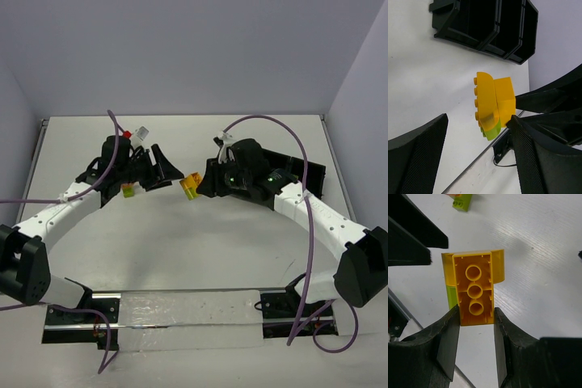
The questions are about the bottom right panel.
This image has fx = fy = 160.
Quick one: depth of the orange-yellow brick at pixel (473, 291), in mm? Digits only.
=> 139
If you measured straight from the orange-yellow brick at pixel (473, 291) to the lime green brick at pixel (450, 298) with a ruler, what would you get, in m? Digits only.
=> 0.033
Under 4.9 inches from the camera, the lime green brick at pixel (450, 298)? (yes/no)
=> No
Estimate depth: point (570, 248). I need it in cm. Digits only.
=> 26.8
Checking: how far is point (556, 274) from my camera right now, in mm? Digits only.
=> 279
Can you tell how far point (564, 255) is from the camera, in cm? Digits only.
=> 27.2
